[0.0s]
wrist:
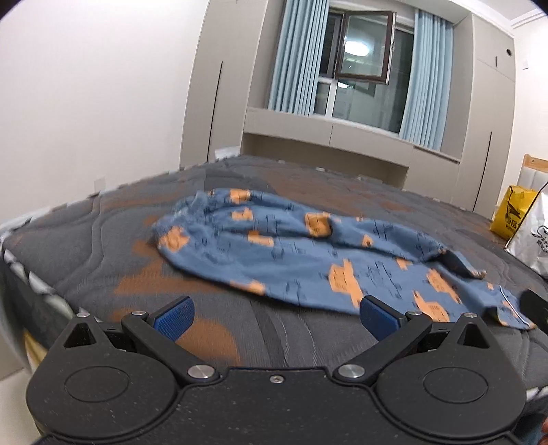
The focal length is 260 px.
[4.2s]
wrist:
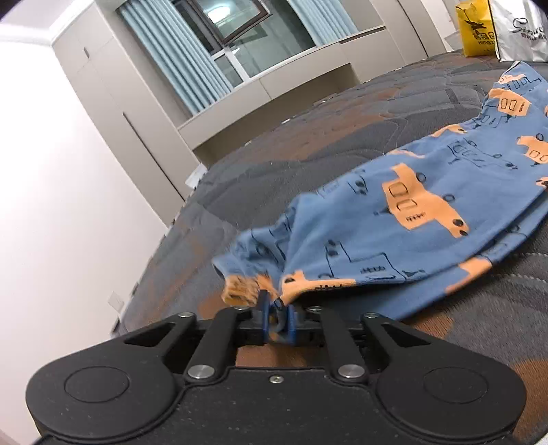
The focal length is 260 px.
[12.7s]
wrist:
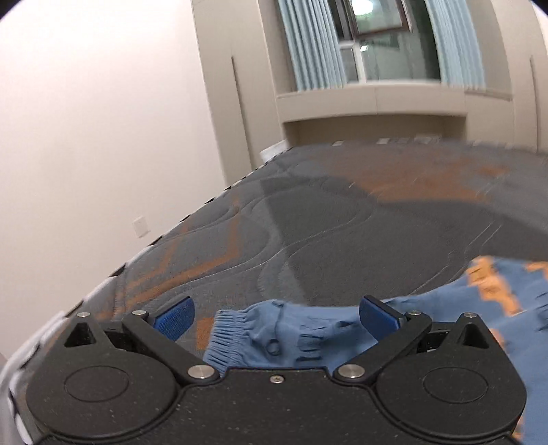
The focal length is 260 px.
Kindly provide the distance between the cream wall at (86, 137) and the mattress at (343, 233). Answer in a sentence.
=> In the real scene, the cream wall at (86, 137) and the mattress at (343, 233) are separated by 1.26 m, point to point.
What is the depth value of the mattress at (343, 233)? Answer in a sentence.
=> The camera sees the mattress at (343, 233) at a depth of 0.36 m.
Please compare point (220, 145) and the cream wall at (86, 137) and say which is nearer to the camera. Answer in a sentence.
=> Point (220, 145) and the cream wall at (86, 137) differ in depth, and the closer of them is the cream wall at (86, 137).
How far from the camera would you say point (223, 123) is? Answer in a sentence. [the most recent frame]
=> Relative to the camera, point (223, 123) sits at a depth of 1.83 m.
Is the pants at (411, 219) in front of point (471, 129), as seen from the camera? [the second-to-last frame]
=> yep
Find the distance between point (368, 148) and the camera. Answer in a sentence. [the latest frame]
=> The scene depth at point (368, 148) is 1.01 m.
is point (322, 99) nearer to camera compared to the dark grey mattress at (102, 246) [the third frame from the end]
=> nope
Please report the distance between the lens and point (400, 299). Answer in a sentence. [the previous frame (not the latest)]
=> The distance from the camera to point (400, 299) is 0.14 m.
